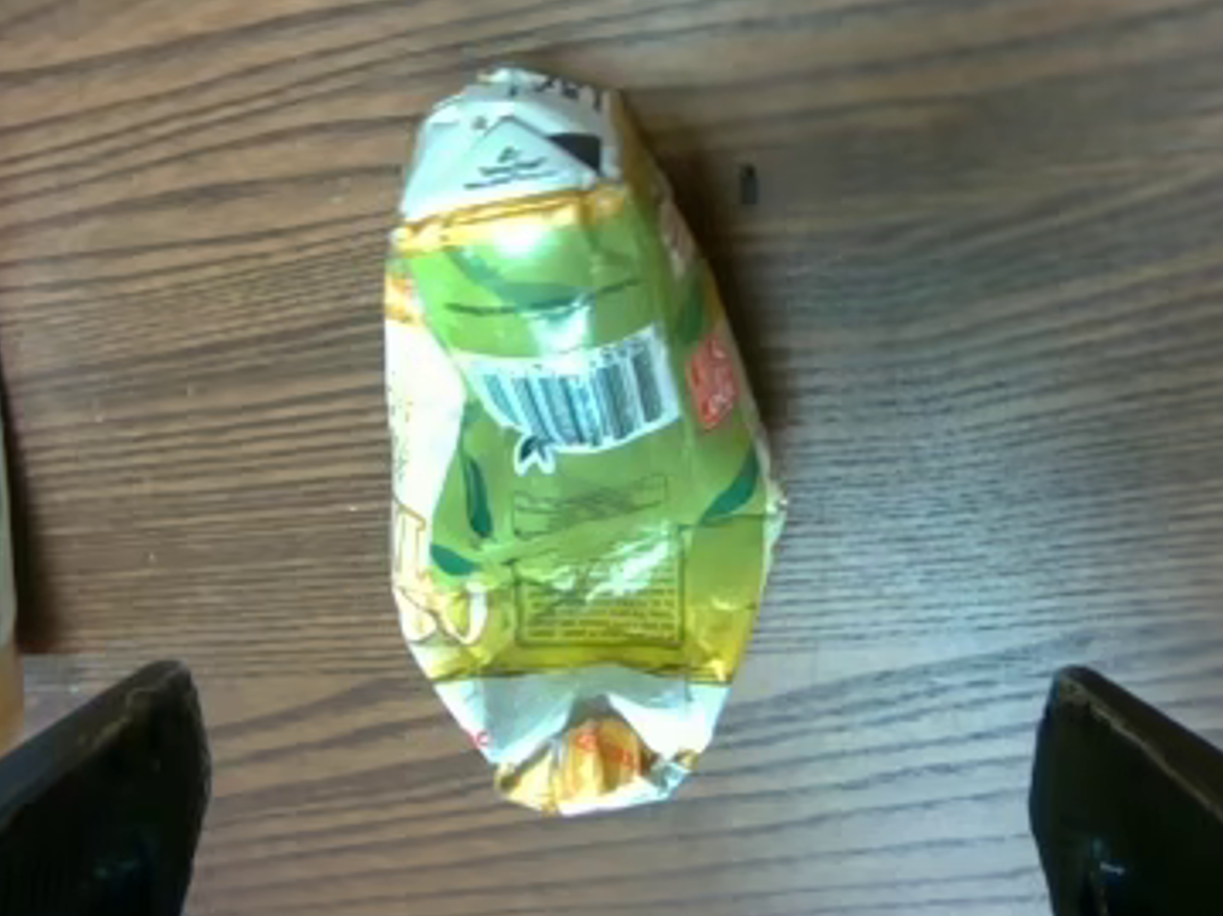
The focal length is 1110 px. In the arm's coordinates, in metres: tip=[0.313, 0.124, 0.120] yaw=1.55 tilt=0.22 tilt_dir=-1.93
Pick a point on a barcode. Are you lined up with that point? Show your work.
Barcode: at (580, 400)
Spot straight below the gripper: (741, 330)
Offset right in the picture ≈ -0.021 m
Offset up in the picture ≈ -0.003 m
Picture right, in the arm's axes = (cos(yaw), sin(yaw)) = (cos(1.55), sin(1.55)) = (0.021, 1.000)
Picture up, in the arm's axes = (-sin(yaw), cos(yaw)) = (-1.000, 0.021)
Move = offset right × picture right + offset up × picture up = -0.021 × (0.021, 1.000) + (-0.003) × (-1.000, 0.021) = (0.003, -0.021) m
Goal = tip + move = (0.313, 0.124) + (0.003, -0.021) = (0.316, 0.103) m
Distance to move = √(0.003² + (-0.021)²) = 0.021 m
Lined up (within 0.02 m)? 0.021 ≥ 0.02, so no
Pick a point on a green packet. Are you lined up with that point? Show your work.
Green packet: at (591, 495)
Spot straight below the gripper: (741, 330)
Offset right in the picture ≈ -0.020 m
Offset up in the picture ≈ -0.020 m
Picture right, in the arm's axes = (cos(yaw), sin(yaw)) = (cos(1.55), sin(1.55)) = (0.021, 1.000)
Picture up, in the arm's axes = (-sin(yaw), cos(yaw)) = (-1.000, 0.021)
Move = offset right × picture right + offset up × picture up = -0.020 × (0.021, 1.000) + (-0.020) × (-1.000, 0.021) = (0.020, -0.020) m
Goal = tip + move = (0.313, 0.124) + (0.020, -0.020) = (0.333, 0.104) m
Distance to move = √(0.020² + (-0.020)²) = 0.028 m
Lined up (within 0.02 m)? 0.028 ≥ 0.02, so no
